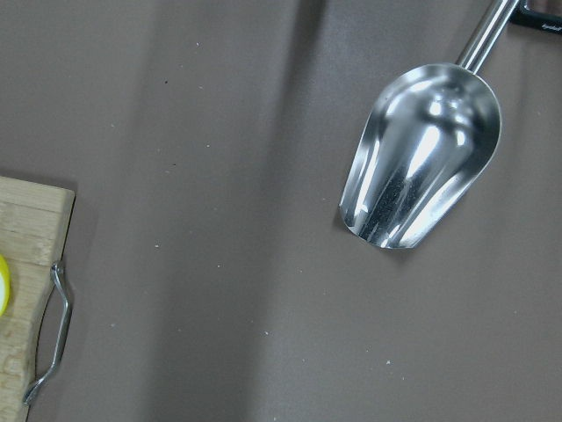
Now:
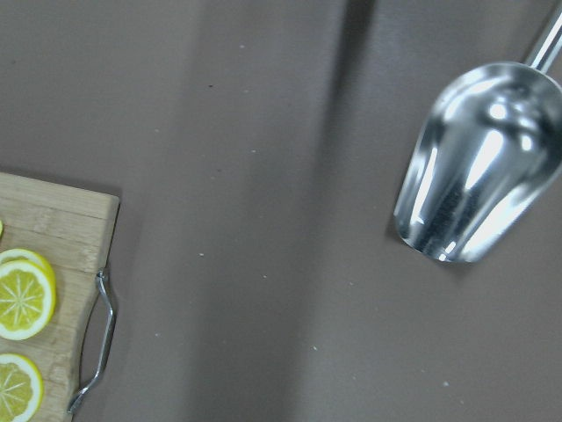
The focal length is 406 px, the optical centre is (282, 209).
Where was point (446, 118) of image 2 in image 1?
[388, 114]
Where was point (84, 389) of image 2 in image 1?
[40, 380]
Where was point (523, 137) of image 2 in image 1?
[458, 132]
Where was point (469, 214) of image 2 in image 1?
[409, 204]
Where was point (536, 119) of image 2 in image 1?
[470, 116]
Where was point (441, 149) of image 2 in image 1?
[383, 142]
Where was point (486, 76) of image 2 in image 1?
[424, 76]
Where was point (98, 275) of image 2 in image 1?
[53, 268]
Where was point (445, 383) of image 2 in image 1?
[388, 362]
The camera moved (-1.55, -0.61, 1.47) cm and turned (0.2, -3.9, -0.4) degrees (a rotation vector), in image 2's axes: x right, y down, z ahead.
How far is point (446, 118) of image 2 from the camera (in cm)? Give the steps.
In image 1: (388, 114)
Lens distortion: small
Corrected for the turn = (388, 114) rotated by (-0.2, 3.9, 0.4) degrees = (419, 114)
Disparity in x = 419 - 446 = -27 px
Pixels from centre = 419 - 282 = 137 px
Depth = (focal length × move right - pixels from centre × move ahead) / disparity = (406 × (-1.55) - 137 × 1.47) / (-27) = (-629.3 - 201.39) / (-27) = -830.69 / (-27) = 30.8 cm
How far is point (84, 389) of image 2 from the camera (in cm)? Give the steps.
In image 1: (40, 380)
Lens distortion: small
Corrected for the turn = (40, 380) rotated by (-0.2, 3.9, 0.4) degrees = (75, 374)
Disparity in y = 374 - 389 = -15 px
Pixels from centre = 374 - 209 = 165 px
Depth = (focal length × move down - pixels from centre × move ahead) / disparity = (406 × (-0.61) - 165 × 1.47) / (-15) = (-247.66 - 242.55) / (-15) = -490.21 / (-15) = 32.7 cm
